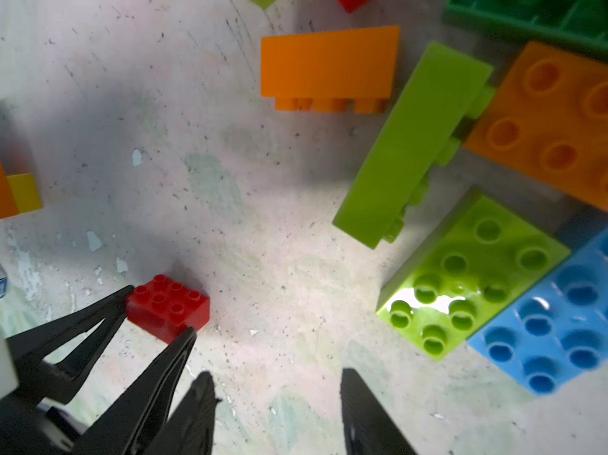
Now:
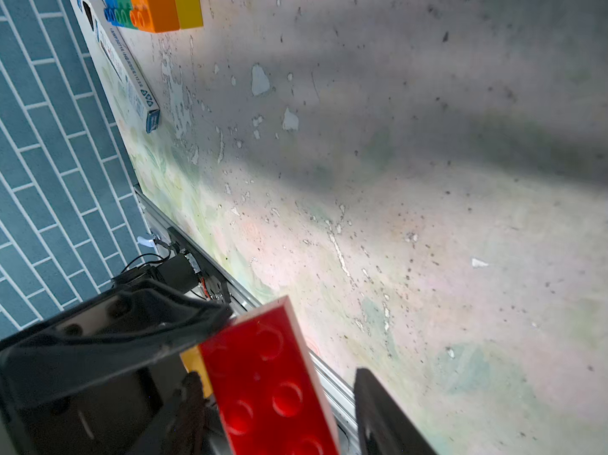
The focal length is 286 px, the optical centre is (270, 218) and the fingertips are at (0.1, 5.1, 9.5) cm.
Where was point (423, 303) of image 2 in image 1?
[243, 377]
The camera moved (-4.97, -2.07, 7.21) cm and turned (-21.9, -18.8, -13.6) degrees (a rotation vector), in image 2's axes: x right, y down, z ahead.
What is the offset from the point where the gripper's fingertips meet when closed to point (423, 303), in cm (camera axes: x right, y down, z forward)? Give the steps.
In image 1: (243, 377)
Lens distortion: small
Without the rotation = (243, 377) rotated by (21.9, 18.8, 13.6) degrees = (315, 256)
Shift in x = 315 − 423 = -108 px
Pixels from centre = 315 − 270 = 45 px
Depth = (focal length × move right − pixels from centre × move ahead) ÷ shift = (286 × (-4.97) − 45 × 7.21) ÷ (-108) = (-1421.42 − 324.45) ÷ (-108) = -1745.87 ÷ (-108) = 16.2 cm
Right of the camera ≈ 8.7 cm
Down from the camera ≈ 4.5 cm
Offset = (right, down, depth) − fingertips = (8.7, 4.5, 16.2) − (0.1, 5.1, 9.5) = (8.6, -0.6, 6.7) cm
Would the fingertips close on that exact spot? no
